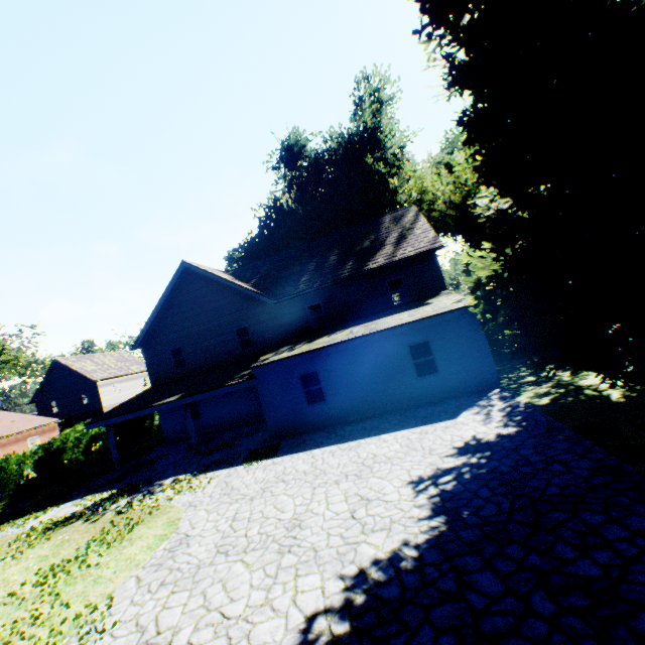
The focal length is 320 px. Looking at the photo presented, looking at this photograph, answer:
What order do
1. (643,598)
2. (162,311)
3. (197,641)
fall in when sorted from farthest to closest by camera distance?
(162,311), (197,641), (643,598)

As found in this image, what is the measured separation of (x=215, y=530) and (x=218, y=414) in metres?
14.1

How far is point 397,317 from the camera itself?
592 inches

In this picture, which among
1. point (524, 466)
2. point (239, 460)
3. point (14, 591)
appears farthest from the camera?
point (239, 460)

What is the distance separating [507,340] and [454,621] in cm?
651

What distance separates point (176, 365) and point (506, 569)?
2169 cm

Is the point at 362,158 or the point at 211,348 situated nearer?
the point at 211,348

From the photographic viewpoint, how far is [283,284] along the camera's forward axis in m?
21.1

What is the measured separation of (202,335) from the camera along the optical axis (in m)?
21.4

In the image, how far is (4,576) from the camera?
8.59m

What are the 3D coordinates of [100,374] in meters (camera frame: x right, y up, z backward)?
(-29.44, -6.88, -42.72)

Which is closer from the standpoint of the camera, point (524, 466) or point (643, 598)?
point (643, 598)

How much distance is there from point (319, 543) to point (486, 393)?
29.7 ft

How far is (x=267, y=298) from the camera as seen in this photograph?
1995cm

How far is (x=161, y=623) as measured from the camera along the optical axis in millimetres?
5230

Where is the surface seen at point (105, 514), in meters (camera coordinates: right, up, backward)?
(-7.54, -6.67, -11.20)

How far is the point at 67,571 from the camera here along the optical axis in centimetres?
782

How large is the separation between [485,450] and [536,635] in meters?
4.73

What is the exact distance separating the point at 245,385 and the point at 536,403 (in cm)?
1156

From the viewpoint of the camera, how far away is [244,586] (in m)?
5.55

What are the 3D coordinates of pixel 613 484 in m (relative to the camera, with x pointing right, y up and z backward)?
(4.89, -2.72, -5.43)

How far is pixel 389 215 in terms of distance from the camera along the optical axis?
23.5m

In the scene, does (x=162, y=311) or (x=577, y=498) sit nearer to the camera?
(x=577, y=498)
